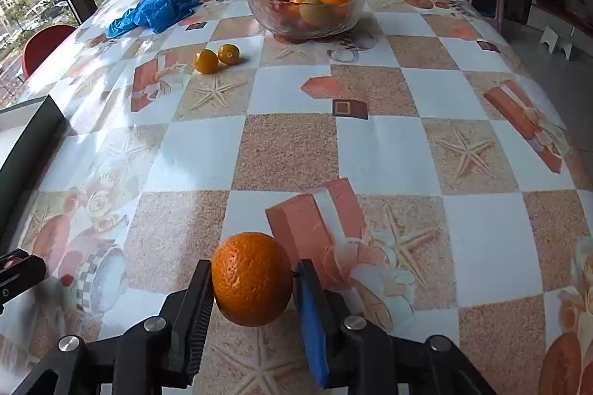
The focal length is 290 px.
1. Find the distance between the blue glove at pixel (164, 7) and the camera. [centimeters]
33.3 cm
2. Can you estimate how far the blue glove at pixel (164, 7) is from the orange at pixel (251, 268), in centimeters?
39.3 cm
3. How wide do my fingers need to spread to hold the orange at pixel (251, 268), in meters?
0.028 m
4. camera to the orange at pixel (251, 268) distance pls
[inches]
3.8 in
